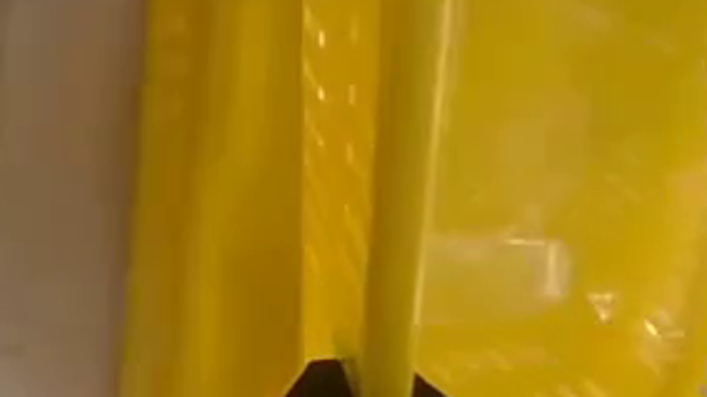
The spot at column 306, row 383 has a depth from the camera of 94 millimeters.
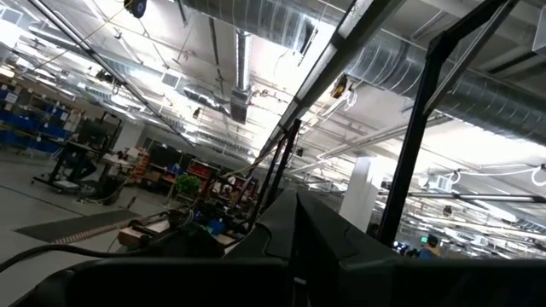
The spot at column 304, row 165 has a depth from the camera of 5666 millimeters.
